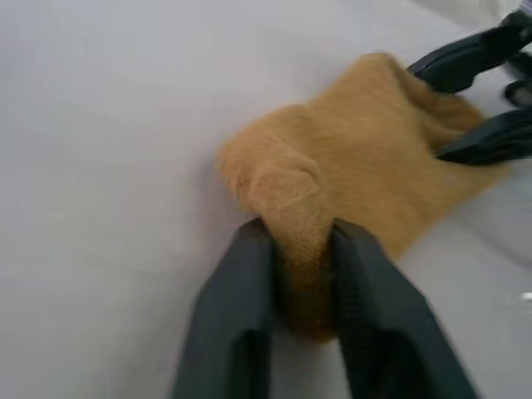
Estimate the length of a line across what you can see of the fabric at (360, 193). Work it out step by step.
True span ≈ 7.0 cm
Edge pixels: (280, 109), (409, 245)
Span in the image = √((409 − 280)² + (245 − 109)²) = 187 px
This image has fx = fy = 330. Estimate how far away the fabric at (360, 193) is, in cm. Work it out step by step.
Distance from the camera = focal length × true span / span in the image = 330 × 7.0 / 187 = 12.4 cm
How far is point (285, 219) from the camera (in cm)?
8.3
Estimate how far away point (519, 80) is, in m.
0.194
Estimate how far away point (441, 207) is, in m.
0.137
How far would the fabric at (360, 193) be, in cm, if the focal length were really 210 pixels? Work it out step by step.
Distance from the camera = focal length × true span / span in the image = 210 × 7.0 / 187 = 7.9 cm
